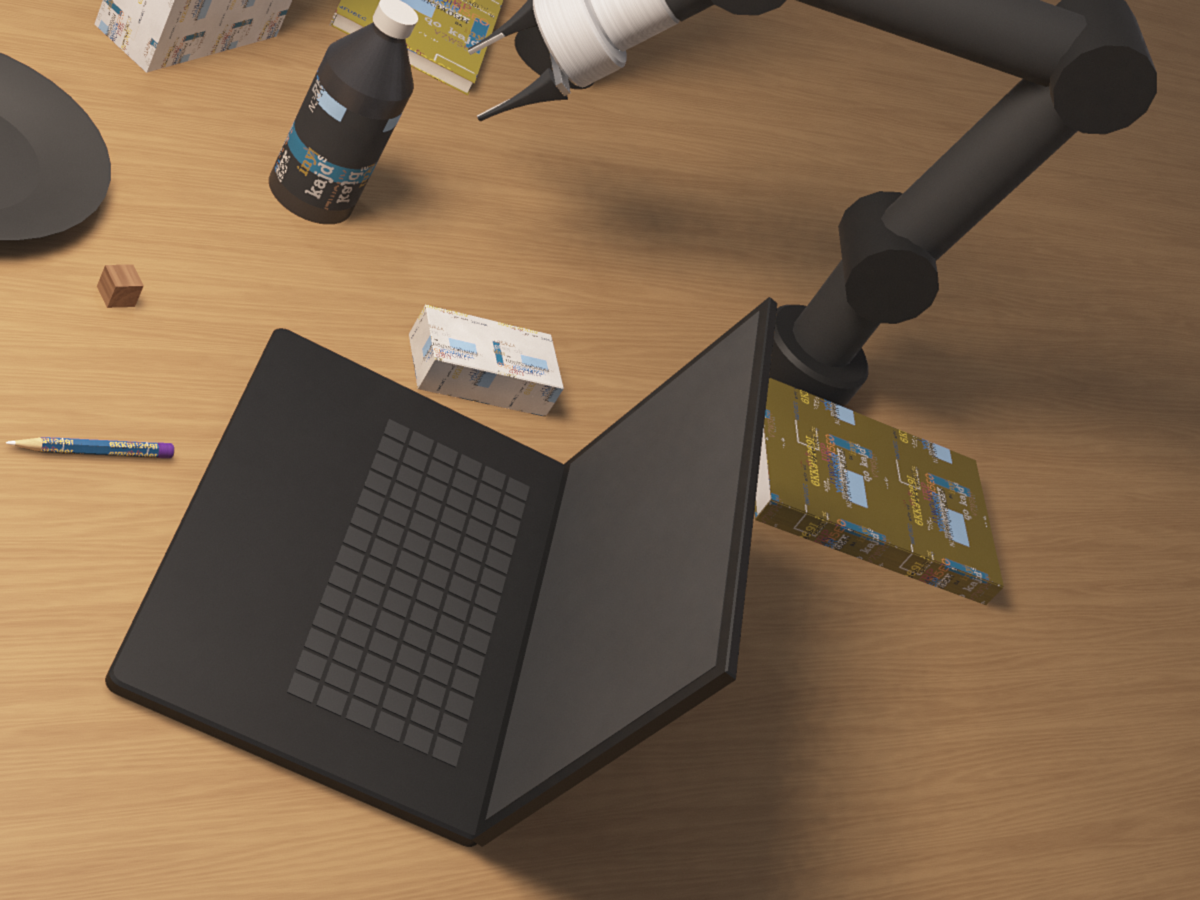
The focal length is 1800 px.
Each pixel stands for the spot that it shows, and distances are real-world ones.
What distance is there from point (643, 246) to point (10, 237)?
0.59 meters

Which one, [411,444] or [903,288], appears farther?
[903,288]

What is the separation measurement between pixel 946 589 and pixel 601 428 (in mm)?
315

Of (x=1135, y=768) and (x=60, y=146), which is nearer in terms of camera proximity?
(x=60, y=146)

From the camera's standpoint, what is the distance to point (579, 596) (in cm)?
114.5

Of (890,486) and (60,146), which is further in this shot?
(890,486)

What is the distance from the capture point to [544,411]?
1358 millimetres

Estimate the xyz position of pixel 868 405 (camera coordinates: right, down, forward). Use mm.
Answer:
(237, -39, 1587)

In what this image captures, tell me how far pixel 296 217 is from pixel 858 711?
567mm

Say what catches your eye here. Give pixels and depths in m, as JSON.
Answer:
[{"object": "laptop", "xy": [454, 584], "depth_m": 1.181}, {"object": "book", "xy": [875, 494], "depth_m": 1.455}]

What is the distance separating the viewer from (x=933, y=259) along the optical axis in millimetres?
1456

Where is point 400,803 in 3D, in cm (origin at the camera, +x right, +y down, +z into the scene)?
(-11.6, 20.5, 104.3)

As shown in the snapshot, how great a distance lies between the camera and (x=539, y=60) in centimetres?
169.8

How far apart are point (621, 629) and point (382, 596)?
0.17 metres

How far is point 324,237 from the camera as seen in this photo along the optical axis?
1.39m

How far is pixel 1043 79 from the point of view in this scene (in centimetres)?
134.8

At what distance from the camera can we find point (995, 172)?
1.40 metres

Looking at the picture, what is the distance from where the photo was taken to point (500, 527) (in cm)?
123.9
